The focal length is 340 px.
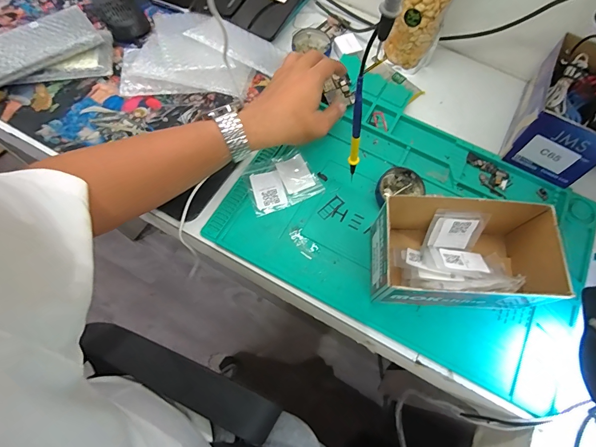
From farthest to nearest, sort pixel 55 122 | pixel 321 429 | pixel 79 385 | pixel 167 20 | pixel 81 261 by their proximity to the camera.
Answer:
1. pixel 321 429
2. pixel 167 20
3. pixel 55 122
4. pixel 81 261
5. pixel 79 385

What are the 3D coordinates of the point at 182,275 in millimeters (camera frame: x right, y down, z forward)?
(-392, 180, 1217)

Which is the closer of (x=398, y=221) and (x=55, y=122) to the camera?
(x=398, y=221)

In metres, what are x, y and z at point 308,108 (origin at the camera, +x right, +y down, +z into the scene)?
(0.013, -0.132, 0.396)

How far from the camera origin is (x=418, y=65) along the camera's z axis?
539 millimetres

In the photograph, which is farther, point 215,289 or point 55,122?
point 215,289

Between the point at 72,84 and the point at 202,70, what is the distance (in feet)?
0.640

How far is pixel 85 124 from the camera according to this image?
1.630ft

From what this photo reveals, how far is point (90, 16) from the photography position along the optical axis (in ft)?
1.925

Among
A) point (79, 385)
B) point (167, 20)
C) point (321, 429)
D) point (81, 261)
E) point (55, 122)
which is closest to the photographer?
point (79, 385)

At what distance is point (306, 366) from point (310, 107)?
0.907m

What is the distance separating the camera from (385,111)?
0.503m

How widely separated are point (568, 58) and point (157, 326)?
1220mm

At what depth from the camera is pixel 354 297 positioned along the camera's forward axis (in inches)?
15.83

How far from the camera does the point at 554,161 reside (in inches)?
16.69

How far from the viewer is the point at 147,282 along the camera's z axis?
120.9 centimetres

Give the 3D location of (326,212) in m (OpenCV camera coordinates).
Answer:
(0.039, -0.015, 0.446)

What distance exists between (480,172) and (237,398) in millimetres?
452

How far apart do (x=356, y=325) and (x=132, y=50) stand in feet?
1.677

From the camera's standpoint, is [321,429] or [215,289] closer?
[321,429]

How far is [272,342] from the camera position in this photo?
3.695 feet

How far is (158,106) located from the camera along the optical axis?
515 millimetres

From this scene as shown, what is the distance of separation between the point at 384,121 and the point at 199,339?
921 millimetres
